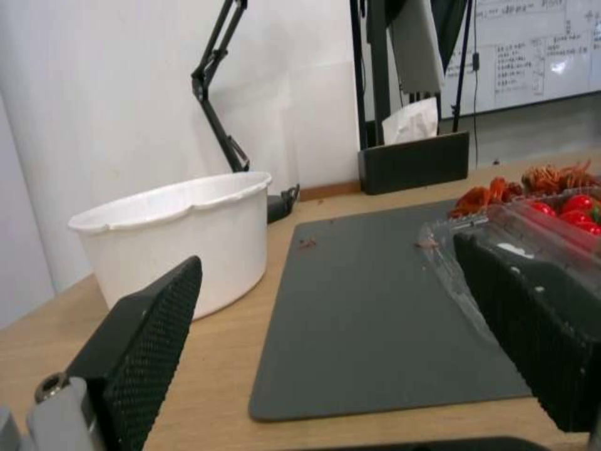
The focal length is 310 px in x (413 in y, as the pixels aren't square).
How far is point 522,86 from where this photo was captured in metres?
2.305

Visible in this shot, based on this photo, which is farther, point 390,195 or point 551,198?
point 390,195

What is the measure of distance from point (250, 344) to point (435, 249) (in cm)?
22.5

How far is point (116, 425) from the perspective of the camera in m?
0.070

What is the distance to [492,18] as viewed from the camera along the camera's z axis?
7.297ft

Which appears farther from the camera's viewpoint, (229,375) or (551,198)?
(551,198)

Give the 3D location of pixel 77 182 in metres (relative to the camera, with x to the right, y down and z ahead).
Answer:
(-0.617, -0.098, 0.841)

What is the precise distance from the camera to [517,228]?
12.88 inches

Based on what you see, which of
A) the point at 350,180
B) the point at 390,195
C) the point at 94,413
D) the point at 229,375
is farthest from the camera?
the point at 350,180

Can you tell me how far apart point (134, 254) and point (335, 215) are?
38.0 cm

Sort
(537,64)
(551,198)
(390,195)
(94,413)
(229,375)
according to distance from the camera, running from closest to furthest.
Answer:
(94,413)
(229,375)
(551,198)
(390,195)
(537,64)

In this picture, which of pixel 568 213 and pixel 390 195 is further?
pixel 390 195

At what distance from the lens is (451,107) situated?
235.3 cm

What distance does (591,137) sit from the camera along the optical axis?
2.591 meters

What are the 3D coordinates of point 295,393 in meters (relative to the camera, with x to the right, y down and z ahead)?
(-0.002, 0.083, 0.205)

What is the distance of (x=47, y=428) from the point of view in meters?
0.060

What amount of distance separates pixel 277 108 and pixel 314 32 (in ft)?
0.525

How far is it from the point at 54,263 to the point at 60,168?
22.0cm

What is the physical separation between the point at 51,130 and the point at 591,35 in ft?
10.773

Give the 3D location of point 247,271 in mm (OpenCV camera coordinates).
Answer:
(-58, 36, 346)

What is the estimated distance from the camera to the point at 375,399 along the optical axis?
18.9 cm

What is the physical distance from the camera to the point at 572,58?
225.9cm

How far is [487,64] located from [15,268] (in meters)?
2.819
